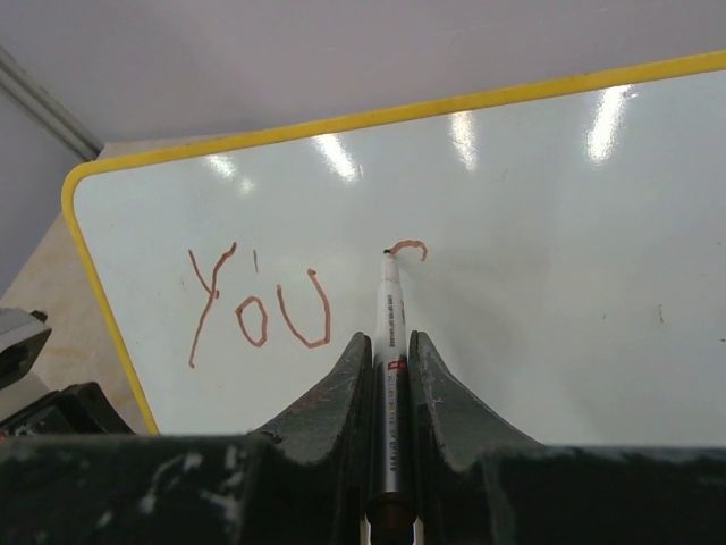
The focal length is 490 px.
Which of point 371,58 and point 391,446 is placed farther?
point 371,58

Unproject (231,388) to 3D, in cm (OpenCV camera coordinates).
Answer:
(-7.0, 6.3, 27.1)

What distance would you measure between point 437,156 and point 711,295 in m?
0.121

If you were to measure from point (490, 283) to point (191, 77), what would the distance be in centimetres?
56.6

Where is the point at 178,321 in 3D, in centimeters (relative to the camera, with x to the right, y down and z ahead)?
(-9.5, 2.6, 26.5)

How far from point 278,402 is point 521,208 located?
161 mm

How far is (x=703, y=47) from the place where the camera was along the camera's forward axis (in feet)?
1.413

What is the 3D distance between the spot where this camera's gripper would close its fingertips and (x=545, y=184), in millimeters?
89

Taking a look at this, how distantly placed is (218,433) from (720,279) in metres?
0.265

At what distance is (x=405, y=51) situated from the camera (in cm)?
52.3

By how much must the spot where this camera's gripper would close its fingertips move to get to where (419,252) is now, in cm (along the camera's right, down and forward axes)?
(1.4, -3.0, 6.2)

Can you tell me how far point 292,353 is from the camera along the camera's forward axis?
250mm

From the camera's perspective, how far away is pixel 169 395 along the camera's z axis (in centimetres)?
28.7

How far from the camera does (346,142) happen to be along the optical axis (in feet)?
0.665

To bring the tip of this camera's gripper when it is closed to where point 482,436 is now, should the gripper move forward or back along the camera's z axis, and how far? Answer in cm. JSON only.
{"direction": "back", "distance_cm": 7.4}

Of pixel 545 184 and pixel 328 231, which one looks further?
pixel 328 231

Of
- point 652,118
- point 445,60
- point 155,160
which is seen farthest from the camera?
point 445,60

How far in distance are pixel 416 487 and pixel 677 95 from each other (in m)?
0.157

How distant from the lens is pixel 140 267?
0.259m

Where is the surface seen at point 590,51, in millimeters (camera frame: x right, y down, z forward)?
(226, -220, 468)

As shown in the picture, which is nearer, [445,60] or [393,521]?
[393,521]

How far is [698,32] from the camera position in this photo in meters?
0.422

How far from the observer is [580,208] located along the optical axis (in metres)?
0.183

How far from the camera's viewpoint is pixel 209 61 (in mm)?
605

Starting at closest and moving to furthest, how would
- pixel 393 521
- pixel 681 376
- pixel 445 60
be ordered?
pixel 393 521, pixel 681 376, pixel 445 60

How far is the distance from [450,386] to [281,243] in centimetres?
14.5

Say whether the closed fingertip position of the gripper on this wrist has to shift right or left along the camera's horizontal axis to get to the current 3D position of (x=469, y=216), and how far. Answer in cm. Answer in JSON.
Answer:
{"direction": "right", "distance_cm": 3.3}
